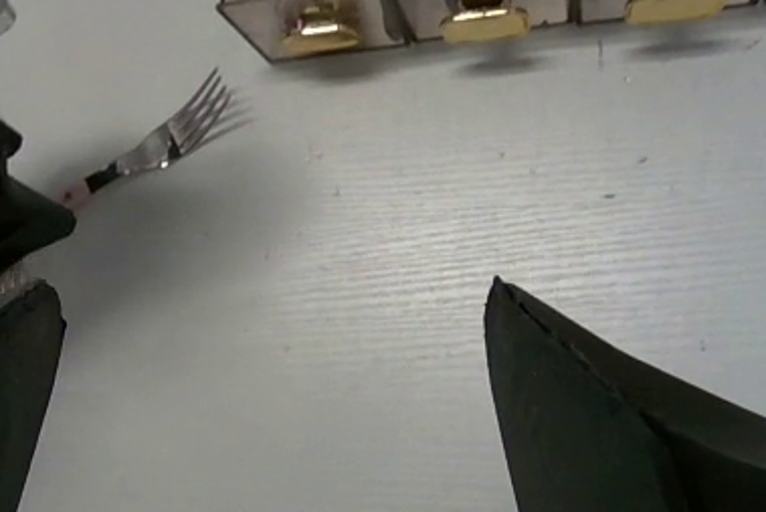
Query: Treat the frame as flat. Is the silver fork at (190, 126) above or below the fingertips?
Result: In the frame, the silver fork at (190, 126) is above the fingertips.
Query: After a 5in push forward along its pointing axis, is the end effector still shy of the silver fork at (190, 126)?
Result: yes
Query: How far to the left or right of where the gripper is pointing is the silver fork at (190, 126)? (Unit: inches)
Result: My estimate is 2.3in to the left.
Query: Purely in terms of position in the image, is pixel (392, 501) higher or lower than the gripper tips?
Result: Pixel (392, 501) is lower in the image.
